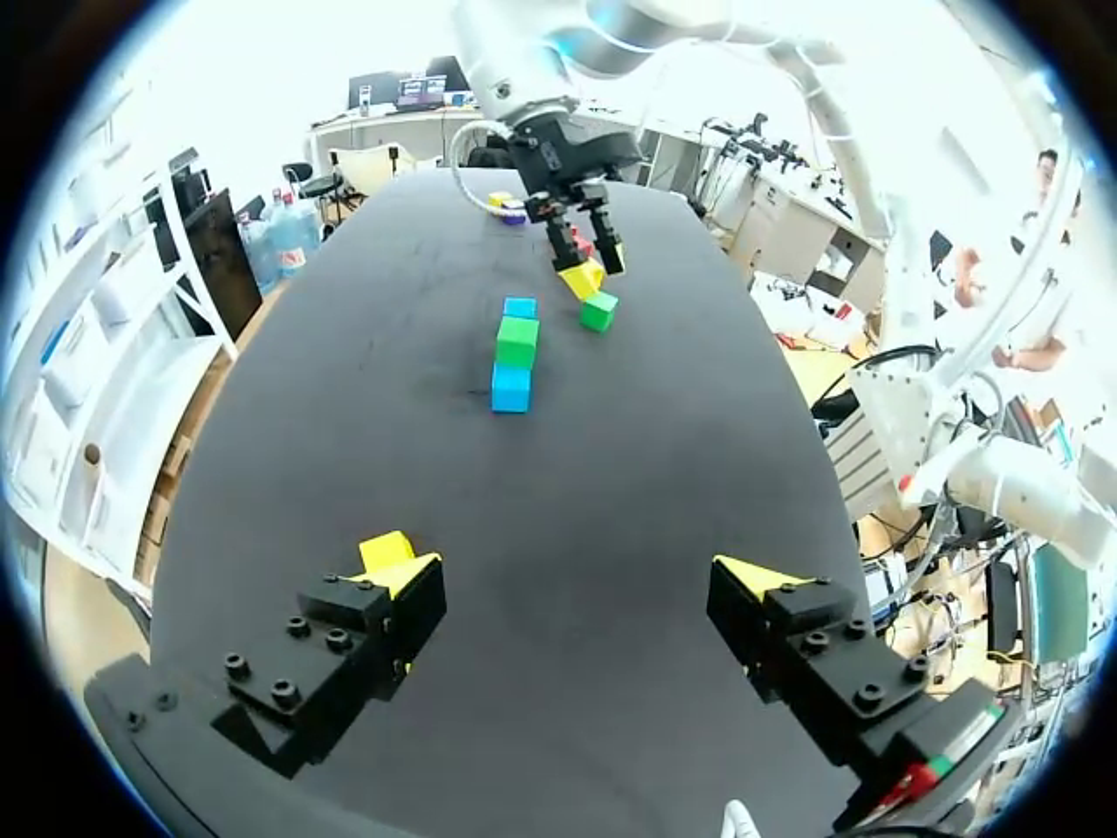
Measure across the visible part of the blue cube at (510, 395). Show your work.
Real span: about 3.6 cm
Endpoints: (510, 367), (510, 411)
Span in the image = 411 - 367 = 44 px
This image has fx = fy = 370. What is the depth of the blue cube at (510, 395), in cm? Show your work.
Distance from the camera = focal length * real span / span in the image = 370 * 3.6 / 44 = 30.3 cm
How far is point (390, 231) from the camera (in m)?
0.465
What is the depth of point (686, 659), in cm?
21.5
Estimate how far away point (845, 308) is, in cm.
168.4
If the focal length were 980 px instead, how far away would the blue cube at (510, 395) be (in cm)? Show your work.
Distance from the camera = focal length * real span / span in the image = 980 * 3.6 / 44 = 80.2 cm
